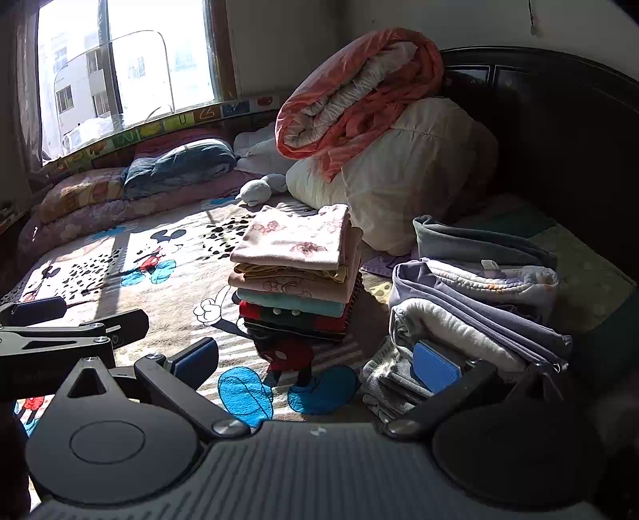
the cartoon-mouse bedspread at column 160, row 260 distance from viewpoint: 81.3 cm
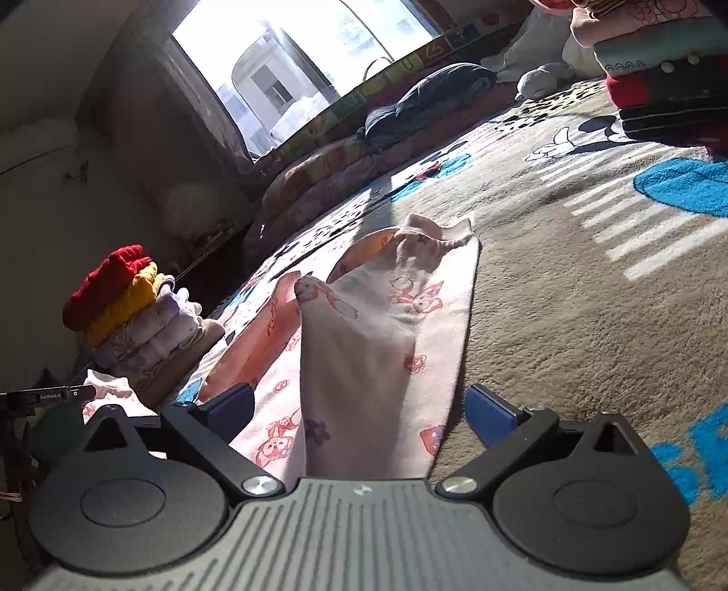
the spot at pixel column 197, row 57 distance from viewpoint: 149.2 cm
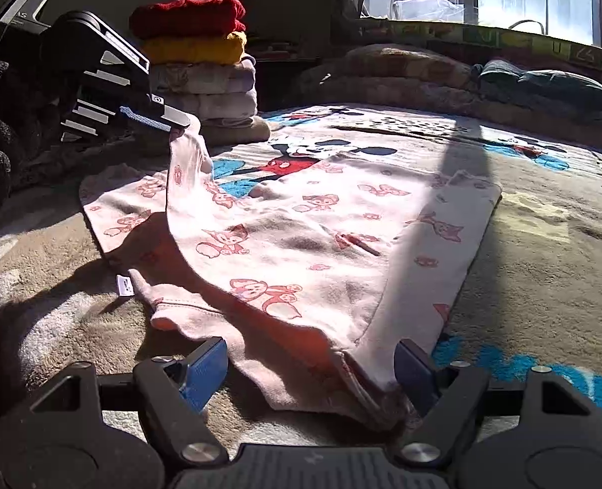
the spot at pixel column 520, row 42 distance from viewpoint: 129.2 cm
